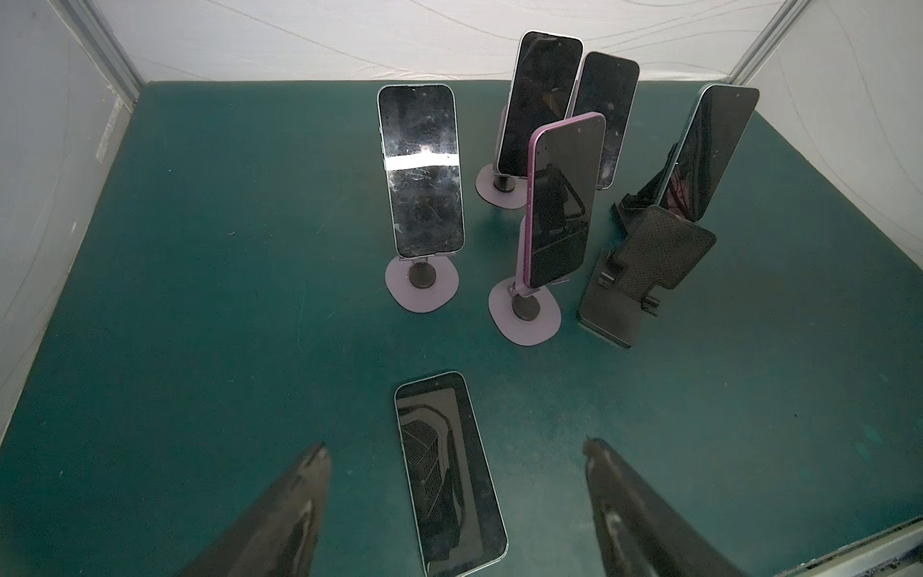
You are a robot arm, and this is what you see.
Query: Say the robot moves its gripper 300 mm forward in the direction it's pointing. Would the fingertips end up past where they'd be level with the purple-edged phone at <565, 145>?
Result: yes
Query: Sideways direction to move the gripper away from the lilac phone stand at <421, 281>?
Result: right
Query: Quick one: left or right to back the gripper off from the black stand at <668, 243>?
Result: left
